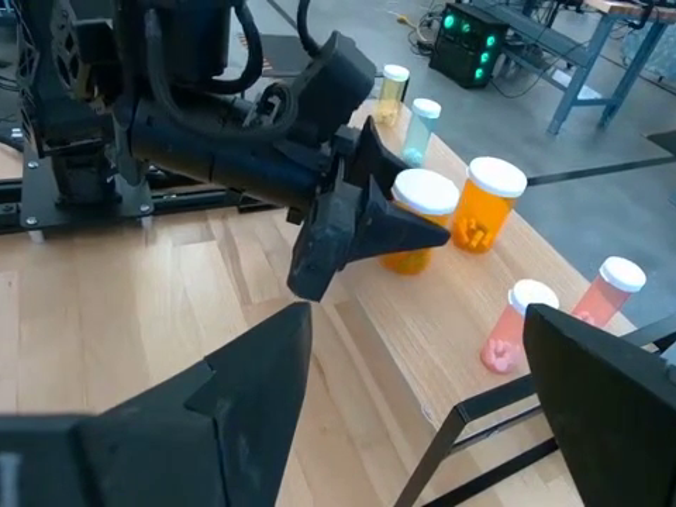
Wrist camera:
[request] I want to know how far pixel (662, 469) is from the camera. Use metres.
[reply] 0.061 metres.
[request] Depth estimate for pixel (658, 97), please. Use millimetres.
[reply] 4127 millimetres.
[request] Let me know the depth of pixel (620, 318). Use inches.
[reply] 13.1 inches.
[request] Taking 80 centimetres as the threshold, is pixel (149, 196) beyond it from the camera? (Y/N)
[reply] N.
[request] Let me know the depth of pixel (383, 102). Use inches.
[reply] 19.9 inches.
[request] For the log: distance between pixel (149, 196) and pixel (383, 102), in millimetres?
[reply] 293 millimetres.
